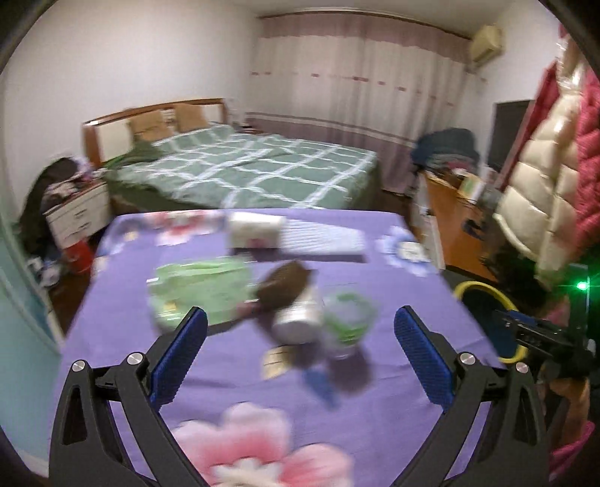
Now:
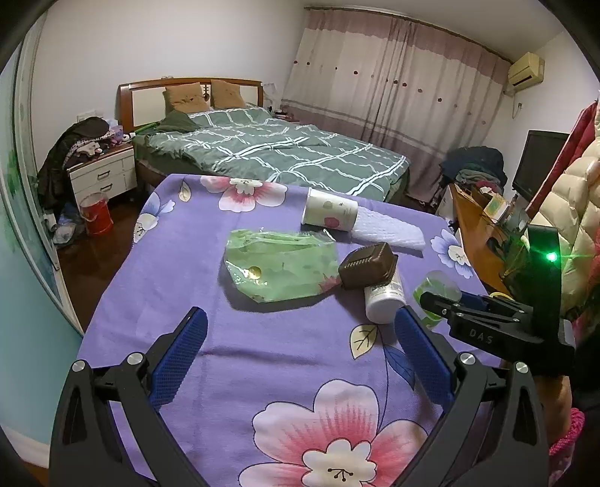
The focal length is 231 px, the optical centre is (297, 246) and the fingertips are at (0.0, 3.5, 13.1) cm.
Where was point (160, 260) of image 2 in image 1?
[108, 300]
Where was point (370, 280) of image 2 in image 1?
[279, 302]
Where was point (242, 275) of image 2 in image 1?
[161, 309]
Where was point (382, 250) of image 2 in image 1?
[288, 270]
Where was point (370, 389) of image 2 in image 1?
[283, 411]
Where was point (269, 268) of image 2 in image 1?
[185, 299]
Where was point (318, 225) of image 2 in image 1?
[246, 247]
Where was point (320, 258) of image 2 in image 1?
[233, 284]
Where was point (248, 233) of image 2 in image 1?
[173, 267]
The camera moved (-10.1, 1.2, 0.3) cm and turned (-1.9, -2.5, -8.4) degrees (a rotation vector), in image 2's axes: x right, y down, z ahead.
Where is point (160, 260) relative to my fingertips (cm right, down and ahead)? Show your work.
Same point in image 1: (108, 300)
Lens distortion: too large to triangulate
Depth ≈ 26.3 cm
Right of the camera ≈ -17.9 cm
Down from the camera ≈ 1.8 cm
From the fingertips = (right, down, depth) - fingertips = (-17.9, 1.8, 26.3) - (0.0, 3.5, 13.1) = (-17.9, -1.7, 13.2) cm
Is that point where the fingertips would close? no
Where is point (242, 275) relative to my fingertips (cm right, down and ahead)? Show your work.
Same point in image 1: (161, 309)
Lens distortion: too large to triangulate
Depth ≈ 24.7 cm
Right of the camera = (x - centre x) * depth / focal length = (242 - 297) * 24.7 / 231 = -5.9 cm
Down from the camera = (y - centre y) * depth / focal length = (275 - 246) * 24.7 / 231 = 3.1 cm
From the fingertips = (right, down, depth) - fingertips = (-5.9, 3.1, 24.7) - (0.0, 3.5, 13.1) = (-5.9, -0.4, 11.6) cm
Is that point where the fingertips would close? no
